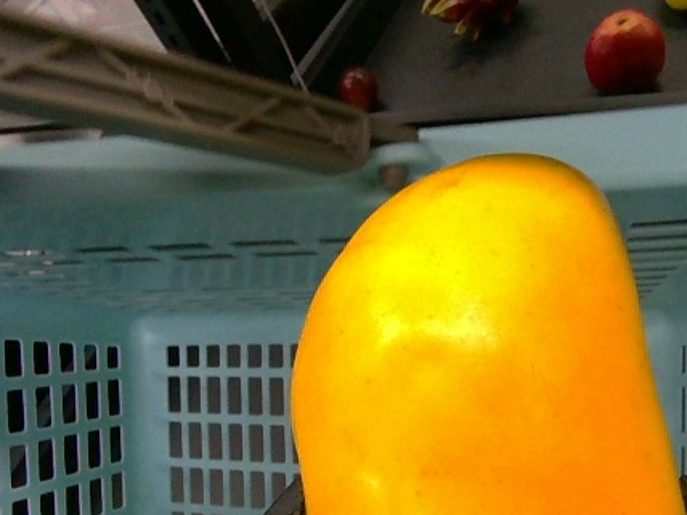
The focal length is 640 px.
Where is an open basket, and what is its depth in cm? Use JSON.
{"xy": [77, 438], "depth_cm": 35.6}
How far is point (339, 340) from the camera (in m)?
0.079
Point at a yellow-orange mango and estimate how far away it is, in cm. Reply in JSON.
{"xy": [493, 454], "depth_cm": 7.3}
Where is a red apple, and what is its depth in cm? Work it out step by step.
Pixel: (625, 52)
Edge pixels: (585, 52), (665, 52)
Apparent size = 665 − 585 = 80 px
Physical size ≈ 9.0 cm
Distance = focal length × physical size ÷ apparent size = 640 × 9.0 ÷ 80 = 72.0 cm
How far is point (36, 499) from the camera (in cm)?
32.7
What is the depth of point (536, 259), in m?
0.078
